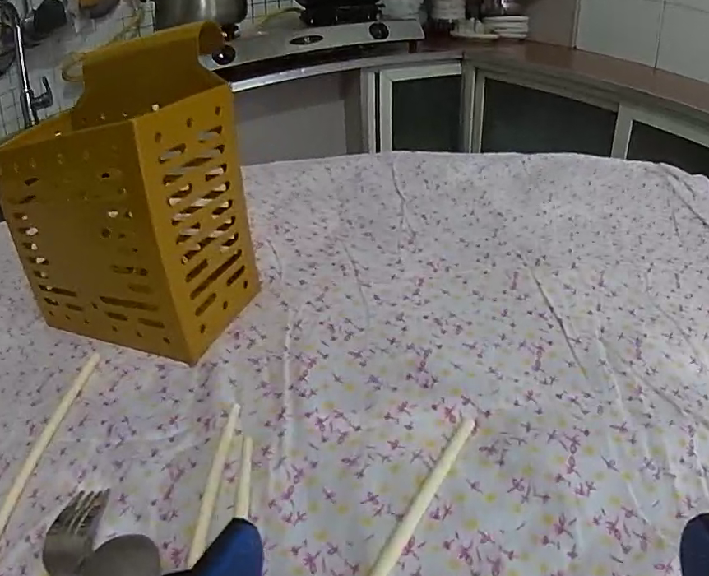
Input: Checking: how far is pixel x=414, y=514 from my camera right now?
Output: ~0.173 m
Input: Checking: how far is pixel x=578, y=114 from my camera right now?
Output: ~1.099 m
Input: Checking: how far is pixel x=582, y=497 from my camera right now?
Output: ~0.167 m
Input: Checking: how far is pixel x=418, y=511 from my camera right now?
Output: ~0.175 m
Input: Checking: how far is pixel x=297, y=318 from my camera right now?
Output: ~0.286 m
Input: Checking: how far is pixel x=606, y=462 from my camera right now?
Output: ~0.179 m
